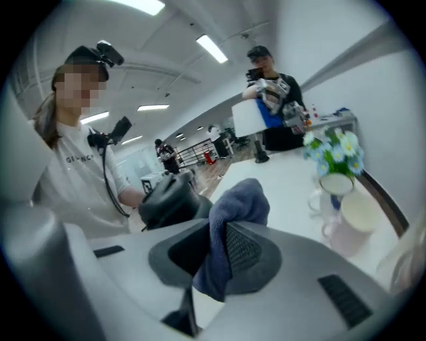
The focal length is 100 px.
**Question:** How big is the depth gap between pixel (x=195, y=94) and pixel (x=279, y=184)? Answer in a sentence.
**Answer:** The gap is 335 cm.

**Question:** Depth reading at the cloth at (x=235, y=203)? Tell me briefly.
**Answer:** Somewhere near 10 cm.

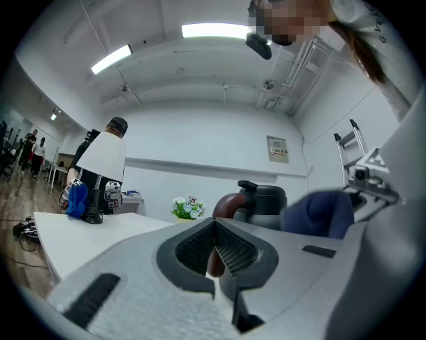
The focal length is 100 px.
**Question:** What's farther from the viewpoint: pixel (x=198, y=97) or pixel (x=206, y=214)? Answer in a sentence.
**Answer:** The more distant is pixel (x=198, y=97).

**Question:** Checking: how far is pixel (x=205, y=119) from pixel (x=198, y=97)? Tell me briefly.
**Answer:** approx 73 cm

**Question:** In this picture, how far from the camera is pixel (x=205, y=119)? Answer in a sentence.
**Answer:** It's about 200 cm away.

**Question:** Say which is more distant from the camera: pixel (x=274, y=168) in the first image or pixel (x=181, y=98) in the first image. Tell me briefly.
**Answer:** Farther: pixel (x=181, y=98) in the first image

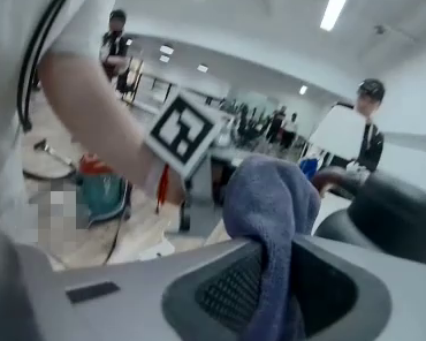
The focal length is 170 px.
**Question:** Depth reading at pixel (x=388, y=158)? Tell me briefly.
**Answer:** Estimated at 167 cm.

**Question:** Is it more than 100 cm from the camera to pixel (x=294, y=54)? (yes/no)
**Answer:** yes

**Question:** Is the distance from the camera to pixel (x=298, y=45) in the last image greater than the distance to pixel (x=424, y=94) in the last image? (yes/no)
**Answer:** yes

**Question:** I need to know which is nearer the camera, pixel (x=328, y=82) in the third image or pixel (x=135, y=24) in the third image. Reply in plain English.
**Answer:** Pixel (x=328, y=82) in the third image, by the look of it.

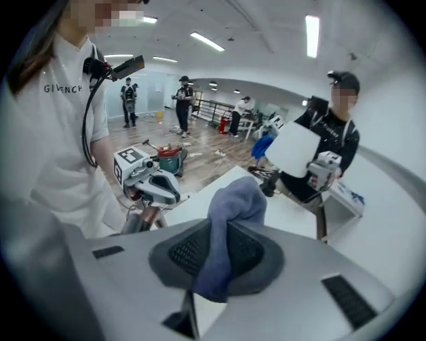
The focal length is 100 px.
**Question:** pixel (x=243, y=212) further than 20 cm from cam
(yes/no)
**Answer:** no

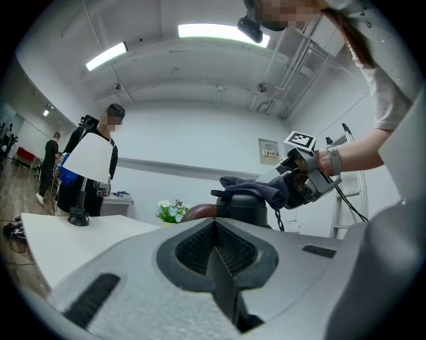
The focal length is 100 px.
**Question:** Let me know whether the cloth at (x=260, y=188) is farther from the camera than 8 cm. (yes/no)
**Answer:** yes

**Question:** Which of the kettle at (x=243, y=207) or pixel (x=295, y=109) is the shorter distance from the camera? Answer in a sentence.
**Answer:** The closer one is the kettle at (x=243, y=207).

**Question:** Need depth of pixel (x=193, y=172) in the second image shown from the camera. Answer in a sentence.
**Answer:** Its depth is about 180 cm.

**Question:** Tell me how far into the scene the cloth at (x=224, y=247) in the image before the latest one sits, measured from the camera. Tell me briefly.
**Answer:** Estimated at 9 cm.

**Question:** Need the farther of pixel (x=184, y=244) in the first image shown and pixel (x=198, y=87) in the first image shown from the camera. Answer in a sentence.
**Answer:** I'd go with pixel (x=198, y=87) in the first image shown.

